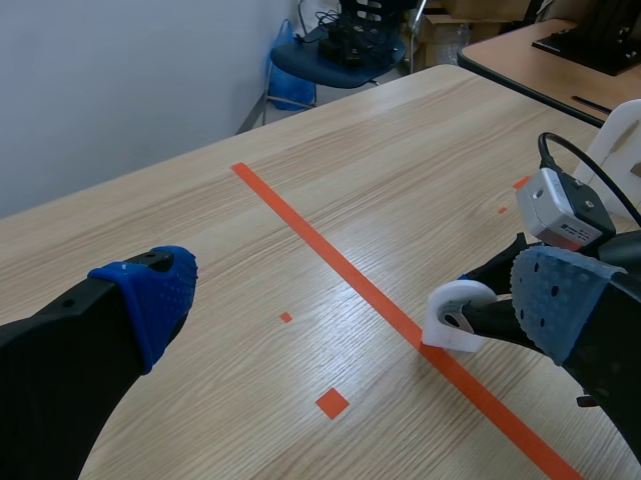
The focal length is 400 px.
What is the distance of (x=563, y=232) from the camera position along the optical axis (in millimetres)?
226

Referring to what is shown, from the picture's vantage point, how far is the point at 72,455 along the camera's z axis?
0.238ft

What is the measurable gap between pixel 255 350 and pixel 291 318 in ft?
0.14

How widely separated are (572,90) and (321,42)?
967 mm

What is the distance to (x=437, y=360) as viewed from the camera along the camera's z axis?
0.34 metres

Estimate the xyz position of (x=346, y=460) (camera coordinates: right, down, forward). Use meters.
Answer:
(0.016, 0.158, 0.289)

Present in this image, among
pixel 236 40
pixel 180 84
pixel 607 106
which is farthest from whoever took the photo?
pixel 236 40

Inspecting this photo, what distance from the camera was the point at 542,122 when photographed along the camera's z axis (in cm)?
61.6

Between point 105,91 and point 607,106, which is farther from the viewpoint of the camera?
point 105,91

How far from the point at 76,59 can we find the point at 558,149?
0.94 meters

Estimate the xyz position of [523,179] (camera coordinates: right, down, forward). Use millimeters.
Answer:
(263, -90, 517)

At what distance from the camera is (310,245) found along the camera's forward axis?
425 mm

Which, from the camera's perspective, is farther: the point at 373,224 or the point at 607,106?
the point at 607,106

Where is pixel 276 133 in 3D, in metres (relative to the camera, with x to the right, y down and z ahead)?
(-0.067, -0.162, 0.560)

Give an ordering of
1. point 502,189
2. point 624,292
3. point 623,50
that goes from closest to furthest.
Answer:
point 624,292 → point 502,189 → point 623,50

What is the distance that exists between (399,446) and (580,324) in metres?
0.25

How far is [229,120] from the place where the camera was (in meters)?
1.50

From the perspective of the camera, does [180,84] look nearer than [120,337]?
No

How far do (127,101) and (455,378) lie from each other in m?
1.02

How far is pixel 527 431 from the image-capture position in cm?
30.8

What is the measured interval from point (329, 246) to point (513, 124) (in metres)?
0.39

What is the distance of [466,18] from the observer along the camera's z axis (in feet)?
5.78

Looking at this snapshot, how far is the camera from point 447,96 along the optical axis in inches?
25.81
